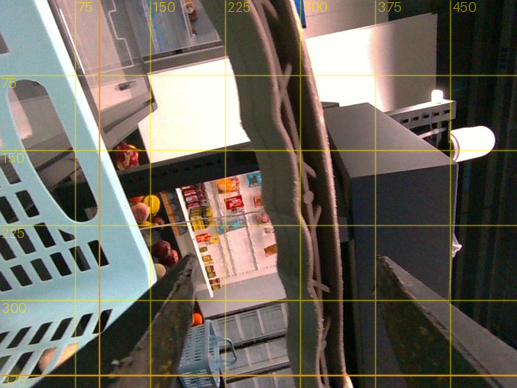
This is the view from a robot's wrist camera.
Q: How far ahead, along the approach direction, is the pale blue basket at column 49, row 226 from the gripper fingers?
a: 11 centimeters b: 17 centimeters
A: a
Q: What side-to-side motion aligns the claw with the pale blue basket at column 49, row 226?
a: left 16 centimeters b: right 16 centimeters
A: a
